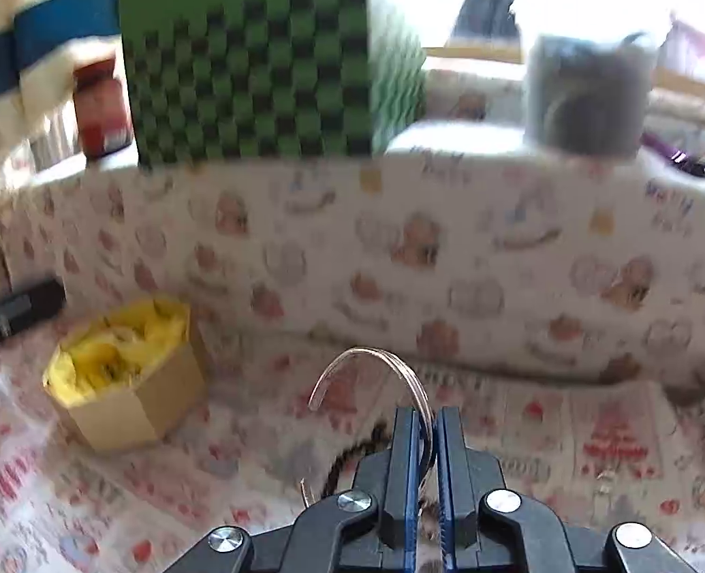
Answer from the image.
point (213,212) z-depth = 11.5 inches
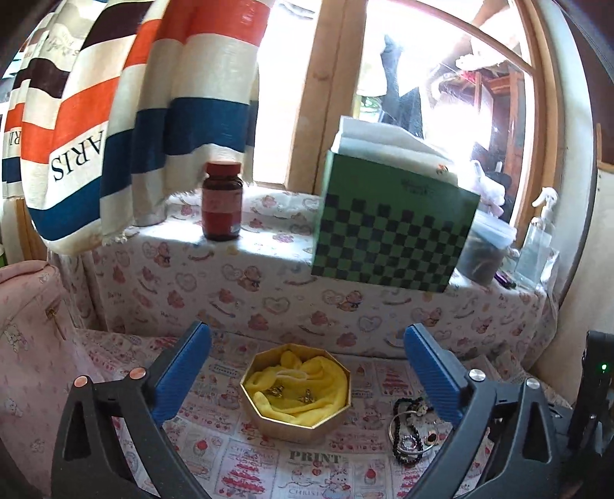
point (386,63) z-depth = 21.5 inches
